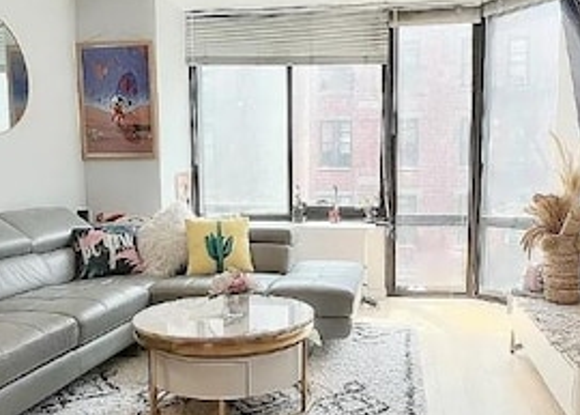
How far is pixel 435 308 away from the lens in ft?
16.0

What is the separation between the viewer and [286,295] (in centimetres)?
355

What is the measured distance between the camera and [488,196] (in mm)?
5112

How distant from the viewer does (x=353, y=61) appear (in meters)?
5.34

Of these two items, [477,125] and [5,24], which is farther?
[477,125]

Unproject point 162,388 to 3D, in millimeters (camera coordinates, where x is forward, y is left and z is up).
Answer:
(2581, 543, -783)

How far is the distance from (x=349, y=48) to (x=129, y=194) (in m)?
2.21

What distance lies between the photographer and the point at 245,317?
2765 millimetres

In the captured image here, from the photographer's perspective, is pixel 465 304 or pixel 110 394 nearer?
pixel 110 394

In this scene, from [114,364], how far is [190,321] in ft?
3.58

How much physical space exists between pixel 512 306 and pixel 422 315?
3.71 feet

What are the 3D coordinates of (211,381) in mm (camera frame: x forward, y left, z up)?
(2462, 318, -723)

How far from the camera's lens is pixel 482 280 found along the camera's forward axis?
17.1 ft

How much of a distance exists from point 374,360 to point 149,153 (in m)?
2.63

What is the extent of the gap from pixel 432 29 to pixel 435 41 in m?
0.11

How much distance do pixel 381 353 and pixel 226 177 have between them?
271 centimetres

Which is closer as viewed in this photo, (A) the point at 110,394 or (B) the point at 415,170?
(A) the point at 110,394

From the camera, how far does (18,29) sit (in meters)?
4.39

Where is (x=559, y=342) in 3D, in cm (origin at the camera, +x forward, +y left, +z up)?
(247, -114, -58)

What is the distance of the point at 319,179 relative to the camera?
5548 mm

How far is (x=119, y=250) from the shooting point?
4131 millimetres

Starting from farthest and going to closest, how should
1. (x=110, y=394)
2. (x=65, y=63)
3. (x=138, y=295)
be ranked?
(x=65, y=63) → (x=138, y=295) → (x=110, y=394)

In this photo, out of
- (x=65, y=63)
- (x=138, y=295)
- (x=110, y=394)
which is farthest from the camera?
(x=65, y=63)
